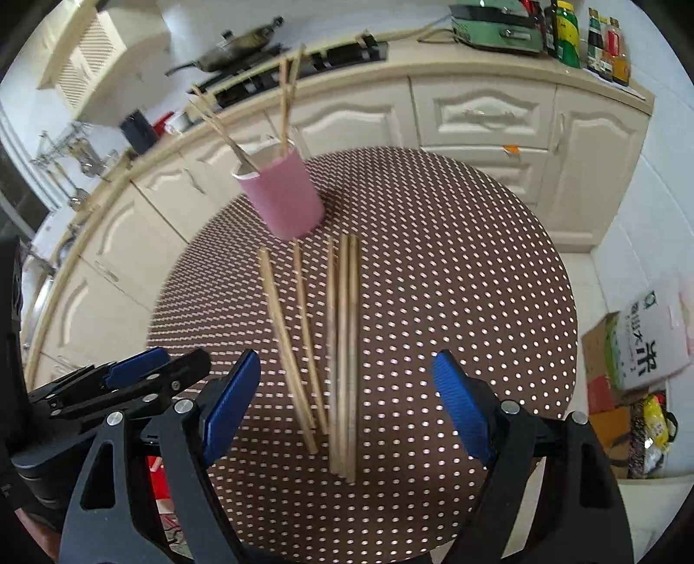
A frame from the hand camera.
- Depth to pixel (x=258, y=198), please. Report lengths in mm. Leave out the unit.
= 283
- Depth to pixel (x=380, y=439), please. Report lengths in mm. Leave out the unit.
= 189
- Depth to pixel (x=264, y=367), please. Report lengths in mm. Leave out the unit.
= 252
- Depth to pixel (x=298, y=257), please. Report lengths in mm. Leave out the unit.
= 318
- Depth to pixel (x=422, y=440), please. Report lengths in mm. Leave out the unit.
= 179
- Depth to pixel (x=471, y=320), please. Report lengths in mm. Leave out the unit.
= 221
